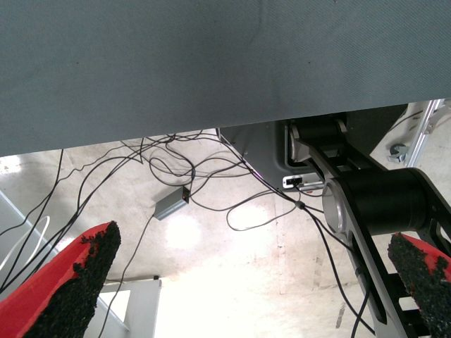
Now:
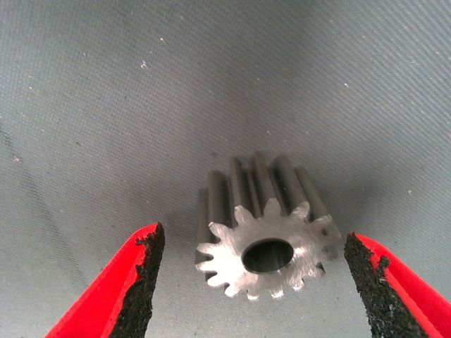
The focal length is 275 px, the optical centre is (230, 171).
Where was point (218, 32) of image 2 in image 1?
out of view
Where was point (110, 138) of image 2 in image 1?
out of view
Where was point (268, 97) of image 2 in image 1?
out of view
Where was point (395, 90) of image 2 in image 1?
out of view
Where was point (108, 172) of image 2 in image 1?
out of view
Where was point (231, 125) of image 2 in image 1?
out of view
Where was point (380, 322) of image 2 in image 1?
on the gripper
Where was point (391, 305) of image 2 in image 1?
on the gripper
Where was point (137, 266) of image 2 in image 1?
on the gripper
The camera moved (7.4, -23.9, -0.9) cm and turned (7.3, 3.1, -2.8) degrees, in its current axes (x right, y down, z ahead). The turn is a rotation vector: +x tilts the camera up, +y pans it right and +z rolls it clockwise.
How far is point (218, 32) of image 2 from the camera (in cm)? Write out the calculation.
In image 1: out of view, so can't triangulate
Estimated depth ≈ 6.7 cm
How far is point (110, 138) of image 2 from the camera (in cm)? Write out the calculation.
In image 1: out of view, so can't triangulate
Estimated depth ≈ 8.0 cm
